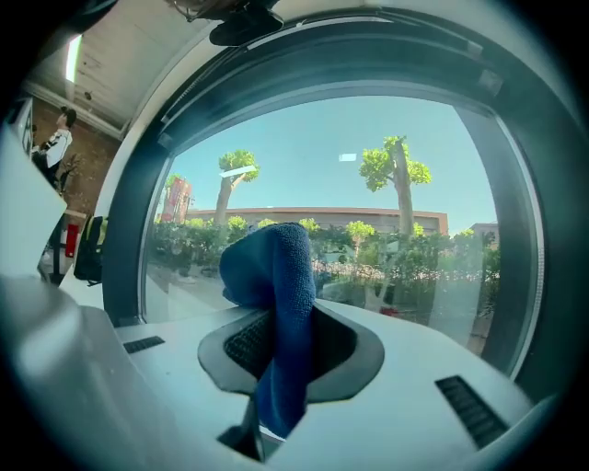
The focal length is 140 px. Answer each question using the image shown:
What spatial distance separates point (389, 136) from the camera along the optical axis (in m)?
0.18

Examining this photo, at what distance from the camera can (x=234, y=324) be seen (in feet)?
0.21

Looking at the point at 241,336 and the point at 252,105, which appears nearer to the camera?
the point at 241,336

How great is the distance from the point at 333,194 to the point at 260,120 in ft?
0.72

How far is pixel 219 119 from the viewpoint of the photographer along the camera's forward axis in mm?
245

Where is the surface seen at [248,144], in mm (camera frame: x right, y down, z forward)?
(-97, -182, 255)

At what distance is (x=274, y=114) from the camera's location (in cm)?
22.9

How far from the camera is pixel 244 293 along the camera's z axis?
0.10 m

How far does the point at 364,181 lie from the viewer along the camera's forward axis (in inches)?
7.84

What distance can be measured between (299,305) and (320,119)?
284mm

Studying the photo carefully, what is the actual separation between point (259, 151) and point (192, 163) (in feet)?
0.77

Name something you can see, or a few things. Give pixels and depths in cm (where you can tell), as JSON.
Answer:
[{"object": "window glass", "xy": [368, 175]}, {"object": "cloth", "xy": [281, 276], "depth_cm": 9.6}]

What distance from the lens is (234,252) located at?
10.6cm

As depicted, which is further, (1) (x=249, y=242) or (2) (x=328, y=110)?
(2) (x=328, y=110)

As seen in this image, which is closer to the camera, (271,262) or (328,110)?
(271,262)

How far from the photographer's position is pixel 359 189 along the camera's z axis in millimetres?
202

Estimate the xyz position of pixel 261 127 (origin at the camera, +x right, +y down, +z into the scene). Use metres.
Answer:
(-0.068, -0.213, 0.240)

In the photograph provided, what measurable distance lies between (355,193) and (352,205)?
0.065 feet
